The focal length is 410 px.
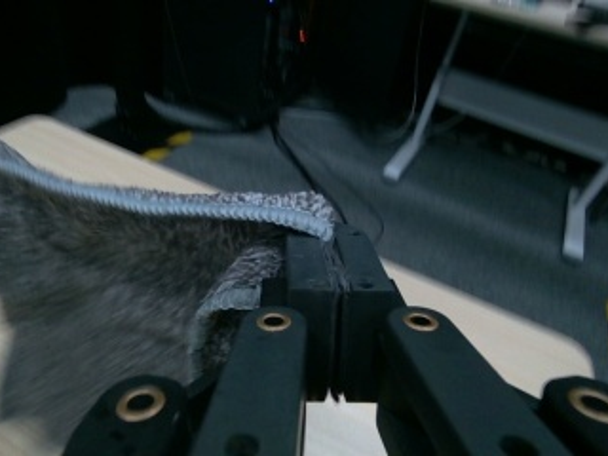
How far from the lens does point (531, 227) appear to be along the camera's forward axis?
1.75 m

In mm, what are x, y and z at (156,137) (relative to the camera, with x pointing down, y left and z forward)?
(-393, 641, 1765)

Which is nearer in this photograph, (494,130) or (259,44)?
(259,44)

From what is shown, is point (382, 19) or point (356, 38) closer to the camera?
point (382, 19)

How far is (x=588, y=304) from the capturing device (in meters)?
1.46

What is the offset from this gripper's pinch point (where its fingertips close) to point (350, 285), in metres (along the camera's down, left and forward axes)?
(0.005, -0.005, -0.034)

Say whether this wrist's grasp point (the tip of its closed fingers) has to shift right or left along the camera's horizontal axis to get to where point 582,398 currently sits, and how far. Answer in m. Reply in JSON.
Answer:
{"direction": "right", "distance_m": 0.034}

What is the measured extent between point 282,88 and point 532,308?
1.44 m

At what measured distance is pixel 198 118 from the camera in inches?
75.62

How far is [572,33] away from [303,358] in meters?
1.76

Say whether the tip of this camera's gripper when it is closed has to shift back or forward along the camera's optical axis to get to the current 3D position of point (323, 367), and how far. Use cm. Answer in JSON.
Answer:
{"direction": "back", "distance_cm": 3.2}

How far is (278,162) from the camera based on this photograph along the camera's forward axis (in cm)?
179.0

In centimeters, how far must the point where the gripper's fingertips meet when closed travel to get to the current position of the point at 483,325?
40.6

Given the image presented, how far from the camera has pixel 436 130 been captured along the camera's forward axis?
83.63 inches

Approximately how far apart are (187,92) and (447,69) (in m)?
1.15

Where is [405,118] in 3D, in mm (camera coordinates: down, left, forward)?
(-573, -529, 2187)

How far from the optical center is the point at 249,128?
6.418 feet

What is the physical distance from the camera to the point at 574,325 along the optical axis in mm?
1384

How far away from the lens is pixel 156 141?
1.74 m

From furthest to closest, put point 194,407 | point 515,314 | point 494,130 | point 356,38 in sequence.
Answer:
1. point 494,130
2. point 356,38
3. point 515,314
4. point 194,407

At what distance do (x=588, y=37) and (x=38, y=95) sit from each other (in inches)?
73.37

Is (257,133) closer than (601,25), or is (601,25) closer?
(601,25)

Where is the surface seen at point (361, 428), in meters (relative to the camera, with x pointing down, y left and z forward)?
(0.169, -0.048, 0.350)

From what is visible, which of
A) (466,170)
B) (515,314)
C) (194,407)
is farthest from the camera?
(466,170)

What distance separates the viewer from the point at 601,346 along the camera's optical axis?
1336mm

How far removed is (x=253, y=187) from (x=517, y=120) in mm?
1181
